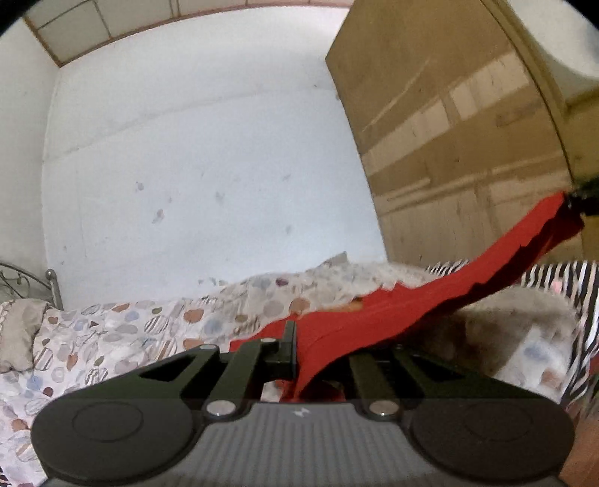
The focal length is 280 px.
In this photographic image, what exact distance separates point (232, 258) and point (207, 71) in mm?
1403

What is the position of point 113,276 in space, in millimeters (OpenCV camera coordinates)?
(-1212, 107, 1475)

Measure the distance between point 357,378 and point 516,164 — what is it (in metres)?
1.04

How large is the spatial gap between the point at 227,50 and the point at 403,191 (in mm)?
1704

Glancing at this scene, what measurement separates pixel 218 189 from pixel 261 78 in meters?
0.92

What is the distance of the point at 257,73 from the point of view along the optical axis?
1.70 m

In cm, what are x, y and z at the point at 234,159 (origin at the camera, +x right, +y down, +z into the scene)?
(-43.4, -64.2, 166.0)

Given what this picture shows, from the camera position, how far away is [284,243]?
5.623 feet

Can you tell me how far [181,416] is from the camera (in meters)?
0.05

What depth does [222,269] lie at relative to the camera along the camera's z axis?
1.63 meters

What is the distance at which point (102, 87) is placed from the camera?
1.43 meters

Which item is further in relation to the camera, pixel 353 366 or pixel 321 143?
pixel 321 143

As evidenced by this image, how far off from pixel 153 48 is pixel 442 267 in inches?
99.24

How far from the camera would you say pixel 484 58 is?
64.5 centimetres

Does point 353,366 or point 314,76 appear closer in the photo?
point 353,366

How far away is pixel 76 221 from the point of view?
140.8cm

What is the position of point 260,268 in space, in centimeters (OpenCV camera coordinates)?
(-26.1, 5.4, 167.9)

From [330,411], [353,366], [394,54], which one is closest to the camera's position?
[330,411]

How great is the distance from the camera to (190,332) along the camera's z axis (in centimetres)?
66.1

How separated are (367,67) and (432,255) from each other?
1.17m

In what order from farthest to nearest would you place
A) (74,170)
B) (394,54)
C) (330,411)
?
(74,170)
(394,54)
(330,411)

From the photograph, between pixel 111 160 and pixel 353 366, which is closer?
pixel 353 366

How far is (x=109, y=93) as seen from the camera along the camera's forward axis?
1.45 meters
